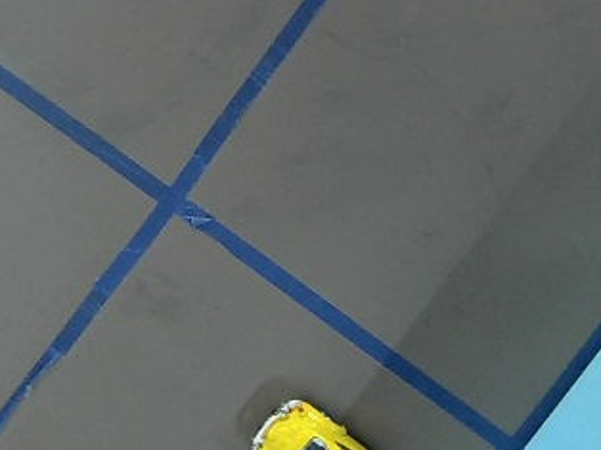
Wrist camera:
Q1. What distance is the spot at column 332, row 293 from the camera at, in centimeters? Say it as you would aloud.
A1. forty-nine centimetres

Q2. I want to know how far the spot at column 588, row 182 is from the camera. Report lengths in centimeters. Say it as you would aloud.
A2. fifty centimetres

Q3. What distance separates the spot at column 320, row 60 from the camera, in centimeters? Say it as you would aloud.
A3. forty-seven centimetres

